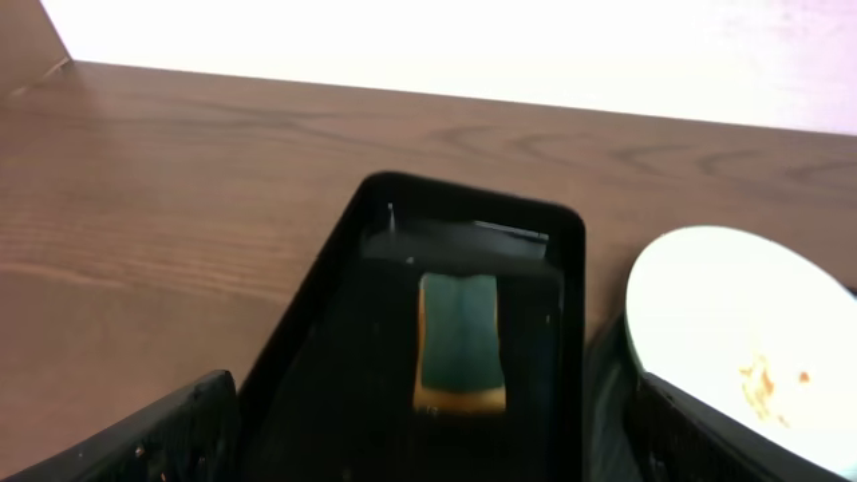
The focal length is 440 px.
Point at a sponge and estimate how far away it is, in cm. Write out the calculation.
Pixel: (461, 340)
Edges: (458, 410), (465, 278)
Apparent size = √((465 − 458)² + (410 − 278)²) = 132 px
Physical size ≈ 8.9 cm
Distance = focal length × physical size / apparent size = 440 × 8.9 / 132 = 29.7 cm
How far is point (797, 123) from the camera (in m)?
0.544
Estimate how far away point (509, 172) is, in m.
0.453
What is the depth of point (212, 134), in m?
0.471
